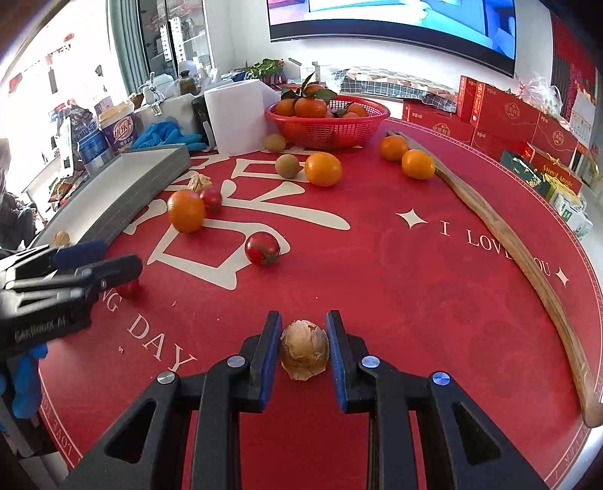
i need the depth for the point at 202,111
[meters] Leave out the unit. 0.278
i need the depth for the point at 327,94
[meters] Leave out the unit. 0.258
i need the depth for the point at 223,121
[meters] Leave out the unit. 0.251
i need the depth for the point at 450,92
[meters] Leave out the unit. 0.974
